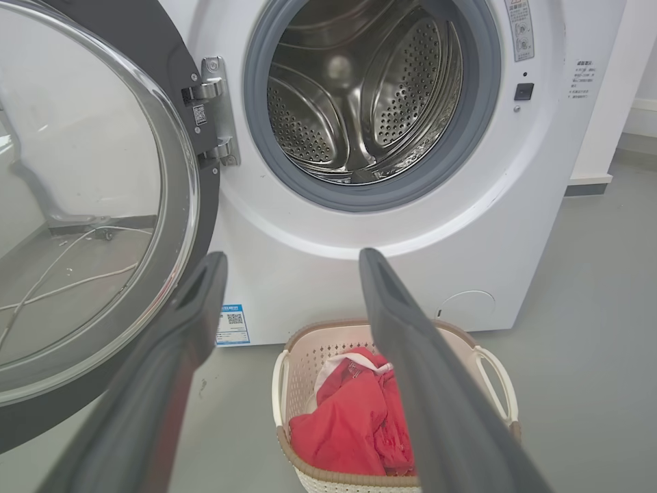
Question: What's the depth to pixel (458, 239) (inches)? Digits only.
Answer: 22.1

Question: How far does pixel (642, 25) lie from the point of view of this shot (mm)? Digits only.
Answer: 922

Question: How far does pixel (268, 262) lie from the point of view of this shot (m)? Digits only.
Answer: 0.561

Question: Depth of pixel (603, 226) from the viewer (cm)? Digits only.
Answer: 104.9

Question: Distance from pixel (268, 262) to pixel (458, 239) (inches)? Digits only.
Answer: 12.4

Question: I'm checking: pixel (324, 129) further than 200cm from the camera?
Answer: no

